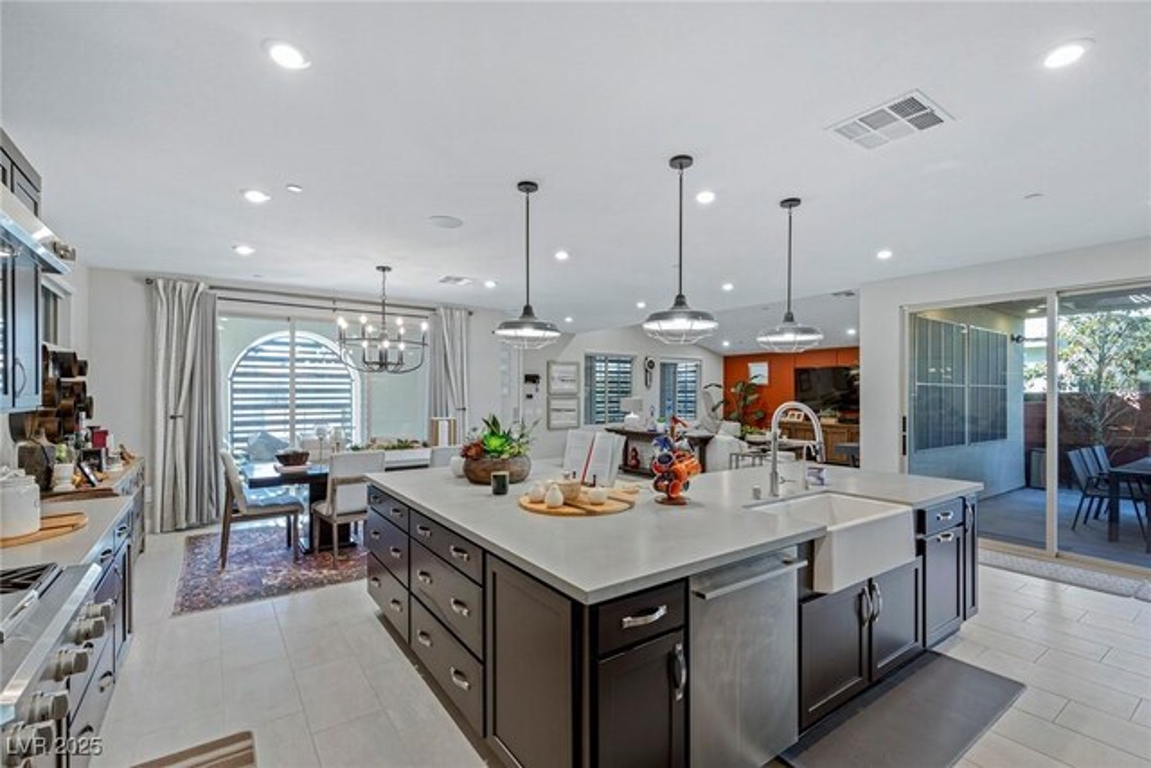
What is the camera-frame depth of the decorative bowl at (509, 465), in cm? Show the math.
Opposite edges: (463, 471), (530, 469)
Actual span across the line of sight ≈ 39.1 cm
Span in the image = sqrt((530 - 463)^2 + (471 - 469)^2) = 67 px
Focal length ≈ 530 px
Depth = focal length * actual span / span in the image = 530 * 39.1 / 67 = 309.3 cm
